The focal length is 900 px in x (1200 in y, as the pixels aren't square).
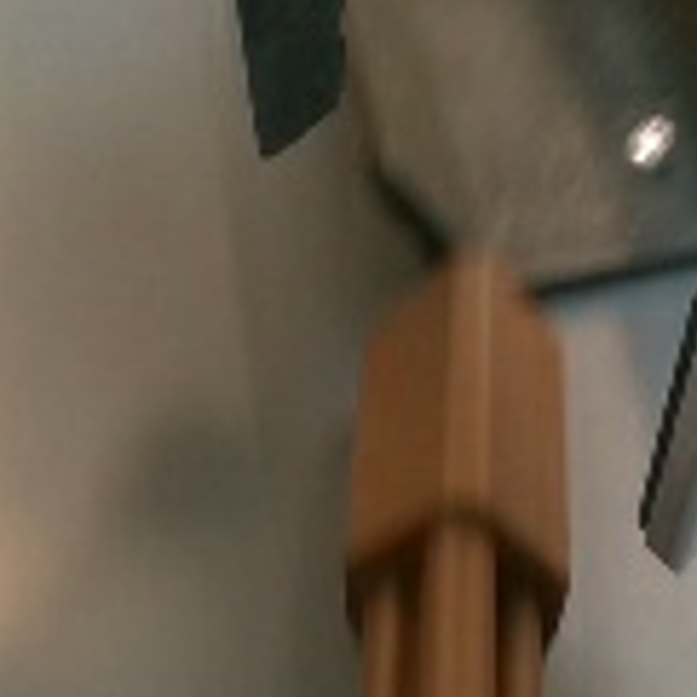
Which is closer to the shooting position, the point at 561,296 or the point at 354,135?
the point at 561,296

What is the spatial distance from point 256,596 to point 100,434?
4.5 centimetres

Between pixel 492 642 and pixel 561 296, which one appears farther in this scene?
pixel 561 296

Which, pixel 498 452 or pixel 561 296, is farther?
pixel 561 296

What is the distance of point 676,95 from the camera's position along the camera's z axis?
233mm

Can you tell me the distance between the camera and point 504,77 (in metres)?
0.24

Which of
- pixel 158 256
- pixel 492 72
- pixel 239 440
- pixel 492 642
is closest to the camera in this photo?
pixel 492 642

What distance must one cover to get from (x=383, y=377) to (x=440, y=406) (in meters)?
0.02

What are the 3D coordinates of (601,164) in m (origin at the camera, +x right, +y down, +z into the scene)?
(0.063, -0.034, 0.221)

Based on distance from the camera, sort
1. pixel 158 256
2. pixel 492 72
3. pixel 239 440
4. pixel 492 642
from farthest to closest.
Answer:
pixel 492 72 → pixel 158 256 → pixel 239 440 → pixel 492 642

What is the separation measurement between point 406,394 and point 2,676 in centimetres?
8.4

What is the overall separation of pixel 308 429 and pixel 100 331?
5.1 cm

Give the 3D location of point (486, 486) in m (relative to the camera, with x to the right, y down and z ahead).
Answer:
(0.022, 0.017, 0.141)

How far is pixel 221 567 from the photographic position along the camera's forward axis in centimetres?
17.7

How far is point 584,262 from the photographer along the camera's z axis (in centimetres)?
20.6

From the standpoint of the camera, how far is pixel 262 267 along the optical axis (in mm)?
215

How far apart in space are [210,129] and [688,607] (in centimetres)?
14.7

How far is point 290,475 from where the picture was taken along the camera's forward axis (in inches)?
7.36

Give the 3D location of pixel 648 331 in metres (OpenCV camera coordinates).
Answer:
(0.069, -0.003, 0.204)

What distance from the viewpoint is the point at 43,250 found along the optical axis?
0.22 metres

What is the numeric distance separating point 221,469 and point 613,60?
5.27 inches

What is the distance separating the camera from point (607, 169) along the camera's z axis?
0.22 meters

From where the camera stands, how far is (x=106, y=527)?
18.2 centimetres
